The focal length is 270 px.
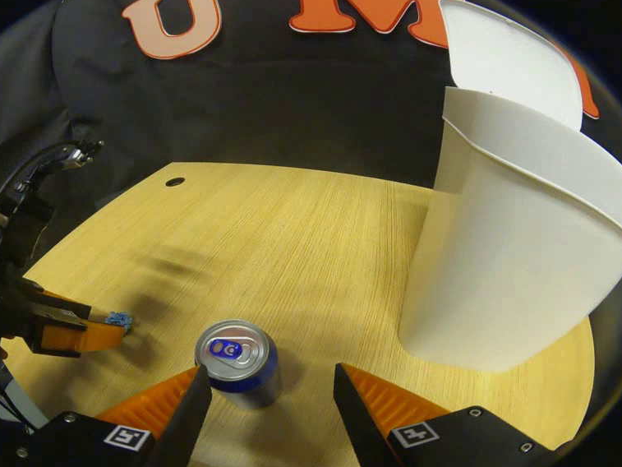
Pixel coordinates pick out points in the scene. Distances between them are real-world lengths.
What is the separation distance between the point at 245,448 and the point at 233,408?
4.9 cm

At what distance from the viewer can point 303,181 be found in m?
0.560

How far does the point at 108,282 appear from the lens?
1.029 ft

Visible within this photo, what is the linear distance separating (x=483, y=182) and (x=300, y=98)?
464 mm

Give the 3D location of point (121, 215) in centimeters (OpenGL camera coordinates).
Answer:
(-41.5, 5.8, -47.4)

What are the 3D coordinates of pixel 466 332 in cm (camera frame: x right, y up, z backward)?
(14.6, -9.4, -19.3)

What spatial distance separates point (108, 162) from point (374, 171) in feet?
2.241

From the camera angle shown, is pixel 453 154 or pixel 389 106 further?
pixel 389 106

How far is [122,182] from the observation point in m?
0.596

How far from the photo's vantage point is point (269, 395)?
177 mm

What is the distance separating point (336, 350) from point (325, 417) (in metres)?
0.082

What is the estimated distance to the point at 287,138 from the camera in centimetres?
56.3

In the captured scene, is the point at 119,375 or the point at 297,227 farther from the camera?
the point at 297,227

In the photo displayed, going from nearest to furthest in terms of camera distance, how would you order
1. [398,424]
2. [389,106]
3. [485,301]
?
[398,424] → [485,301] → [389,106]

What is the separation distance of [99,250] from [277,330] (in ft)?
1.262

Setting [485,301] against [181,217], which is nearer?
[485,301]

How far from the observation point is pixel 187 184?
56.9cm

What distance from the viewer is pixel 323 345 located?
0.256 meters

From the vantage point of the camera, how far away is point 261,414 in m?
0.186

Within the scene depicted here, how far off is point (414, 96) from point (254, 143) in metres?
0.383

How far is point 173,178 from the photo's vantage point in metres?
0.604

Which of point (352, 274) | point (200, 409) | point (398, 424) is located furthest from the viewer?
point (352, 274)

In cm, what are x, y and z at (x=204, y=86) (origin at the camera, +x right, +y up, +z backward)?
(-22.3, 39.3, -48.4)
